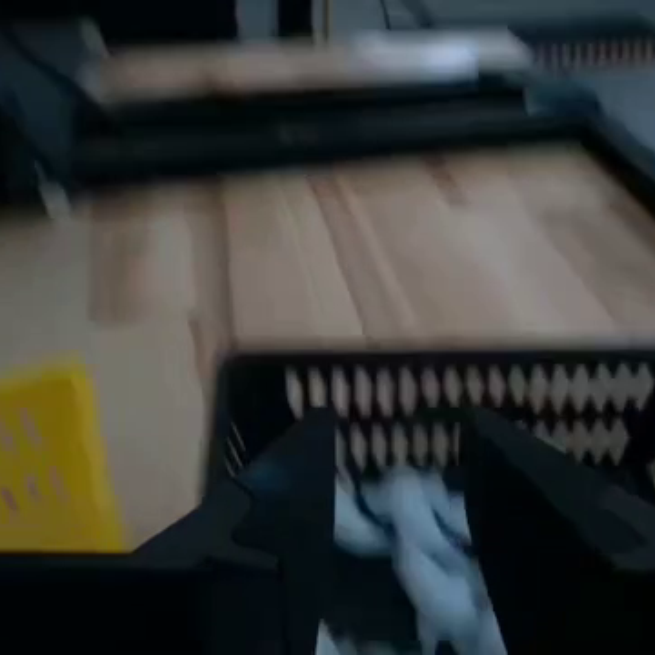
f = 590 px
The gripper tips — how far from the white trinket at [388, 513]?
8.6 cm.
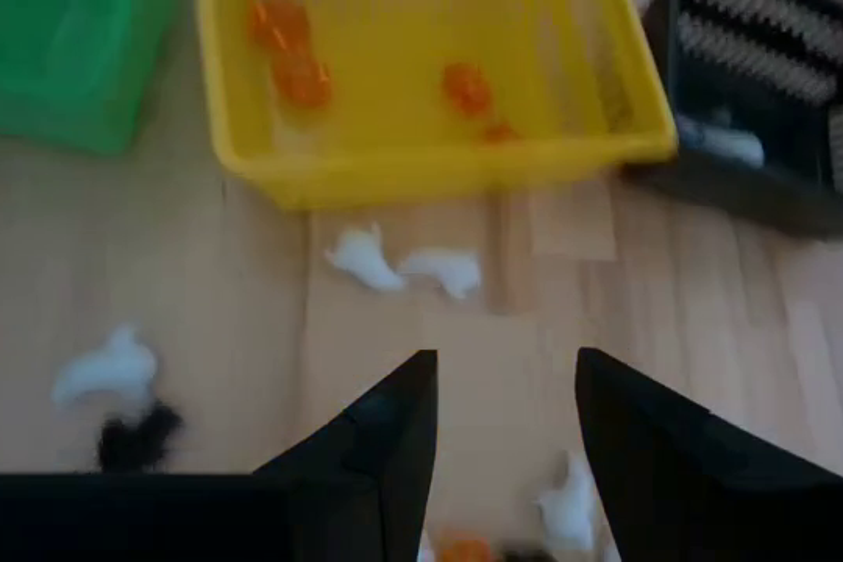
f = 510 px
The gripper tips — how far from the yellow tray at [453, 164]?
7.7 cm.
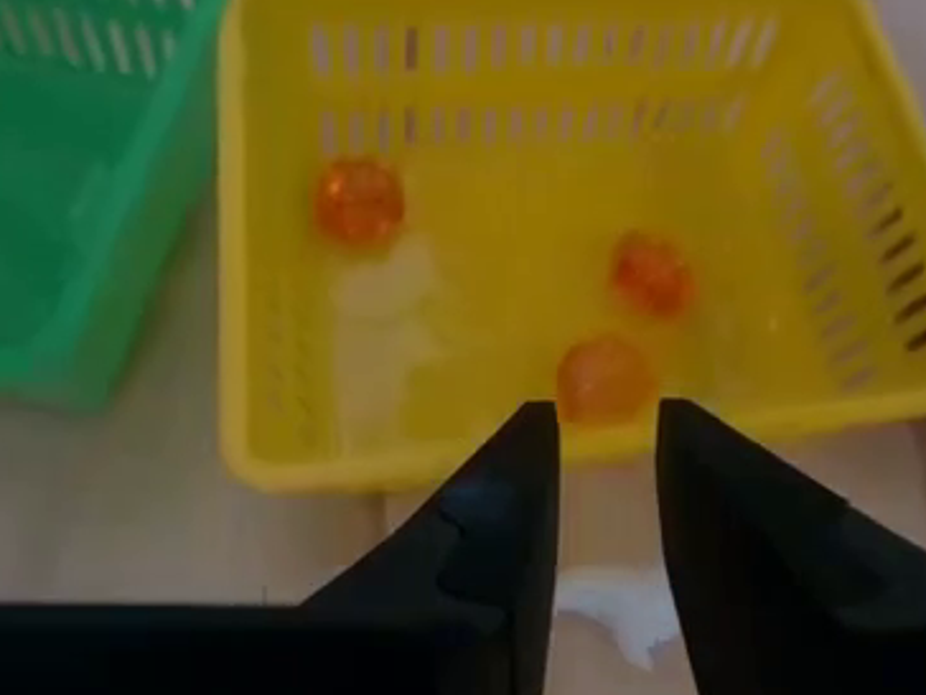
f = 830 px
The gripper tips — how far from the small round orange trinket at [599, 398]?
8.7 cm.
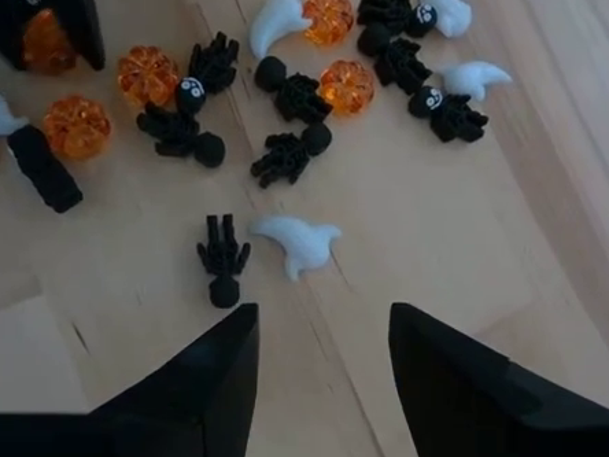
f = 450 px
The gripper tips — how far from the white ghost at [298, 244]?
6.5 cm.
